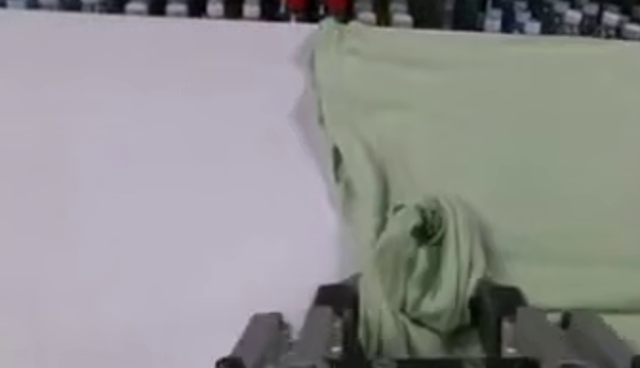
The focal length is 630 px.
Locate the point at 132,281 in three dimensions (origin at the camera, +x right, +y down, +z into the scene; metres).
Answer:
(-0.071, 0.037, 0.249)

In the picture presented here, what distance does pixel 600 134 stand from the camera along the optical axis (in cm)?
35.0

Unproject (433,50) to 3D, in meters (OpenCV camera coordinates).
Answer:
(0.081, -0.095, 0.434)

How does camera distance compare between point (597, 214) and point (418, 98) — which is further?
point (418, 98)

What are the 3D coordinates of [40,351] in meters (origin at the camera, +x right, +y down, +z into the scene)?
(-0.092, 0.055, 0.221)

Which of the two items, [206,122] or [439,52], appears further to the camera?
[439,52]

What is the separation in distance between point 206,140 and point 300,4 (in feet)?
2.954

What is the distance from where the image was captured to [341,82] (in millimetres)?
389

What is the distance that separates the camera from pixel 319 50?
1.379ft

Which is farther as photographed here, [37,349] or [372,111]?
[372,111]

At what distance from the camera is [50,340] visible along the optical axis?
22.5 centimetres

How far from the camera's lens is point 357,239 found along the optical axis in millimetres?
270

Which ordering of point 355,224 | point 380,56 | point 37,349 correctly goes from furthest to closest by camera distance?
point 380,56, point 355,224, point 37,349

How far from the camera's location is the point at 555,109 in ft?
1.221

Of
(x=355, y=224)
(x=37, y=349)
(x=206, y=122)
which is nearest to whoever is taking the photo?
(x=37, y=349)

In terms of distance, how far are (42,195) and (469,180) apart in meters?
0.200

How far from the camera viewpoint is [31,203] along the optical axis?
0.945ft

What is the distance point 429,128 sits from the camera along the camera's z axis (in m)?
0.351

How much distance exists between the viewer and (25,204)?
287mm

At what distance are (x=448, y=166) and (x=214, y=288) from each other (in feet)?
0.458

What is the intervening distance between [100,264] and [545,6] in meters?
1.231

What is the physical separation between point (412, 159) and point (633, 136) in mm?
138

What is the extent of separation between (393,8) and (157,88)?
94.8 cm
